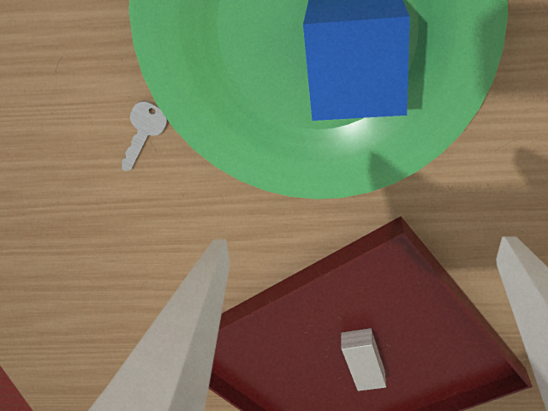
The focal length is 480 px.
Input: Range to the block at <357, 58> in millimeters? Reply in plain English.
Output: The camera is 208 millimetres from the block at <357, 58>.
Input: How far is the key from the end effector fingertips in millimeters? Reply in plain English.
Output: That's about 201 millimetres.
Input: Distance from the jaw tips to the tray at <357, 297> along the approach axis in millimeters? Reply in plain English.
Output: Estimated 153 millimetres.
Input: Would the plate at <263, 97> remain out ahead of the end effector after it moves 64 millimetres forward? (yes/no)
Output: Yes.
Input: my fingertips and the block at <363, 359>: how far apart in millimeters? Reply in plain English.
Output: About 269 millimetres straight-line.
